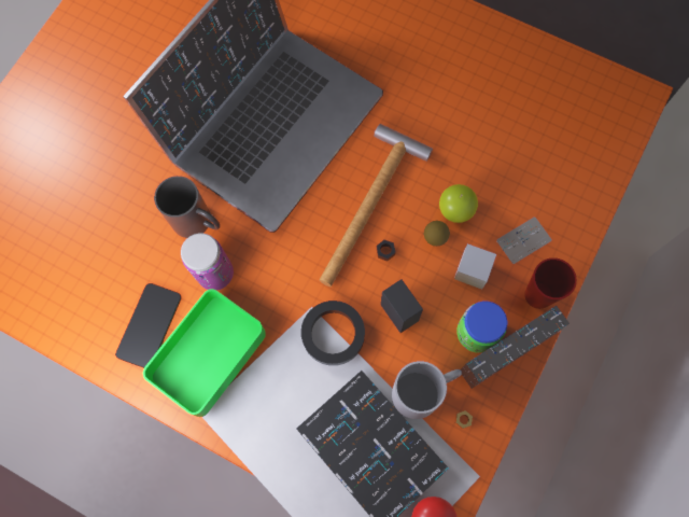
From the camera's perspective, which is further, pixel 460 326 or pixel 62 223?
pixel 62 223

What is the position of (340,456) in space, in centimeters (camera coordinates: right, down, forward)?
(-0.6, 32.3, 121.9)

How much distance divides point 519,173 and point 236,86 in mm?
561

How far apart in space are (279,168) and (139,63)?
1.205ft

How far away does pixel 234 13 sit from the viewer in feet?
4.288

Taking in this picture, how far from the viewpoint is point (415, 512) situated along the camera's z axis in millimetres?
1177

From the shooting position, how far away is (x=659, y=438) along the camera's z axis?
1.363m

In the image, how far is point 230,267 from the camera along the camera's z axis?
131.3cm

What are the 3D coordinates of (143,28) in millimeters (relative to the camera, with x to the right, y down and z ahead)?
(-402, -460, 1493)

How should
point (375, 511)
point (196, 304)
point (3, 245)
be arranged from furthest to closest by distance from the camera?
1. point (3, 245)
2. point (196, 304)
3. point (375, 511)

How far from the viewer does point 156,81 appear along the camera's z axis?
1.234 meters

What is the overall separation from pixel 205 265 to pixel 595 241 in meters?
0.696

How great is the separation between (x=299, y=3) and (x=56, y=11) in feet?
1.618

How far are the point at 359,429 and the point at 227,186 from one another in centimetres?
50.1

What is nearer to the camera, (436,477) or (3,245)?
(436,477)

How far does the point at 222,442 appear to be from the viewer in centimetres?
126.0

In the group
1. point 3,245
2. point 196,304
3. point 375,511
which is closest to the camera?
point 375,511

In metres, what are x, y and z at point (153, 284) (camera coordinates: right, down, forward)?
(-0.342, 0.047, 1.333)

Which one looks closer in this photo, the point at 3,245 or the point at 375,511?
the point at 375,511

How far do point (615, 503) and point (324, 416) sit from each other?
2.013 feet

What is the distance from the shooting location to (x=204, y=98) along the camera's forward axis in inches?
53.70

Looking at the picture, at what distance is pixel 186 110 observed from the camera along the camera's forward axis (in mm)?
1340

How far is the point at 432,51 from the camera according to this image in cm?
146.5
